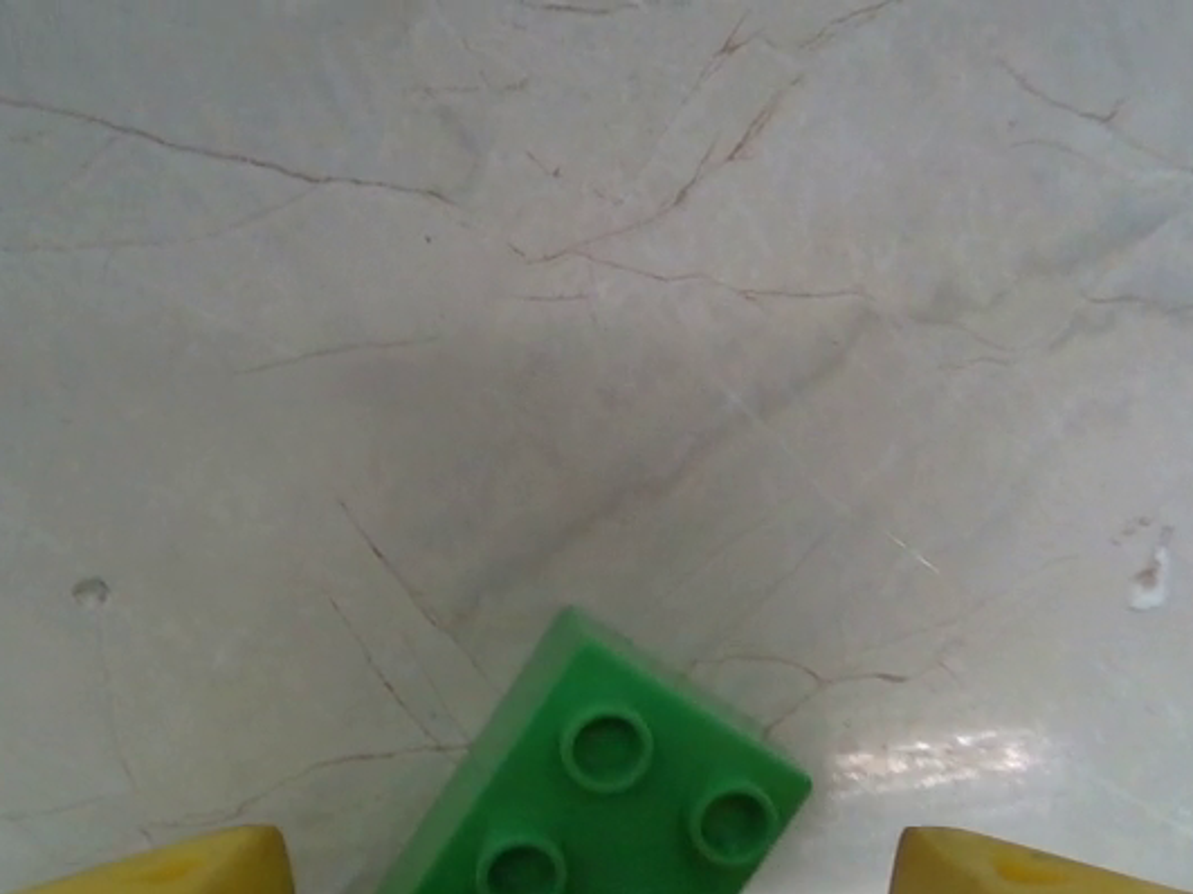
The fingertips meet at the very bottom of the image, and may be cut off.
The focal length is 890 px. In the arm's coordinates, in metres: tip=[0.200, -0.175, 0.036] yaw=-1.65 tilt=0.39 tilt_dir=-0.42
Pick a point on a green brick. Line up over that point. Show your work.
Green brick: at (565, 888)
Going straight down, the gripper lands at: (592, 875)
Error right in the picture ≈ -0.003 m
Error up in the picture ≈ -0.001 m
Picture right, in the arm's axes = (cos(yaw), sin(yaw)) = (cos(-1.65), sin(-1.65)) = (-0.079, -0.997)
Picture up, in the arm's axes = (-sin(yaw), cos(yaw)) = (0.997, -0.079)
Move = error right × picture right + error up × picture up = -0.003 × (-0.079, -0.997) + (-0.001) × (0.997, -0.079) = (-0.001, 0.003) m
Target = tip + move = (0.200, -0.175) + (-0.001, 0.003) = (0.199, -0.172) m
Distance to move = √((-0.001)² + 0.003²) = 0.003 m
Lined up before moving (within 0.02 m)? 0.003 < 0.02, so yes
